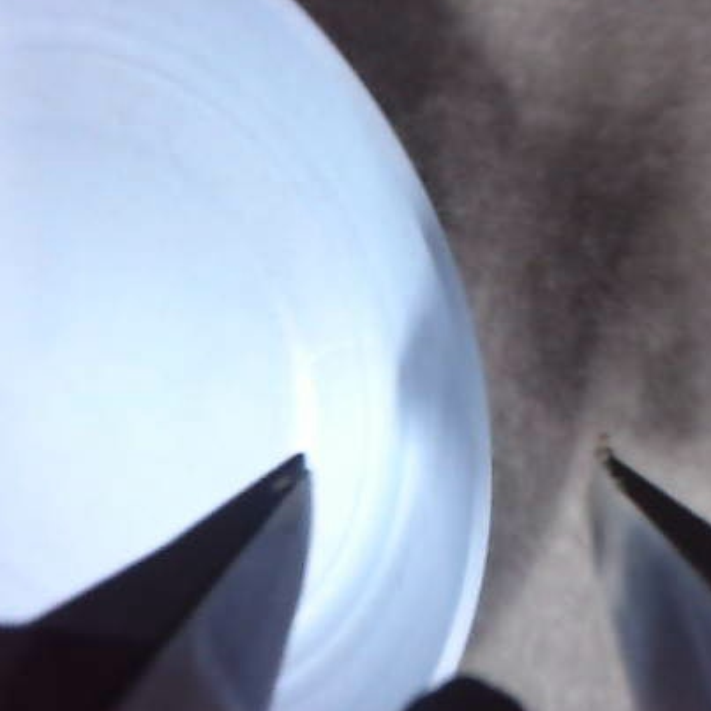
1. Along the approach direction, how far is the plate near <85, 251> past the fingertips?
around 57 millimeters
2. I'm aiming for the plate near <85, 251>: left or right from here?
left
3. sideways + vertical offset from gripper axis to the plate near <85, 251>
77 millimeters to the left / 25 millimeters up
